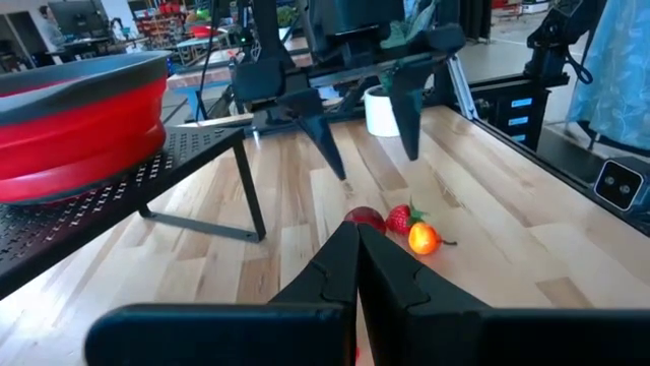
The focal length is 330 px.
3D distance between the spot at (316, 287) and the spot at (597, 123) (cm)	279.6
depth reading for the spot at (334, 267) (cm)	7.3
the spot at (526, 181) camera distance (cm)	42.9
